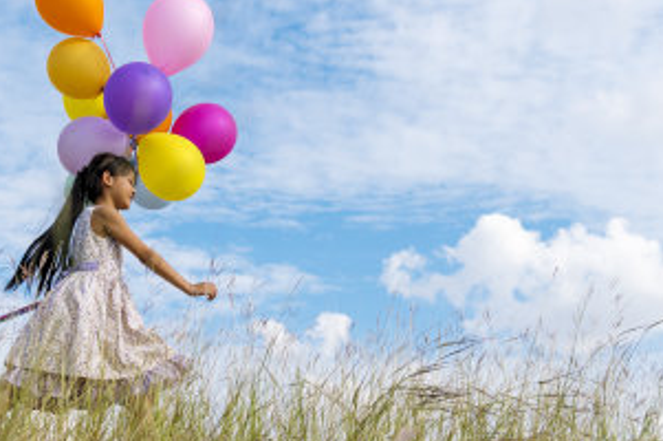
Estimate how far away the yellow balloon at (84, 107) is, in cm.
564.1
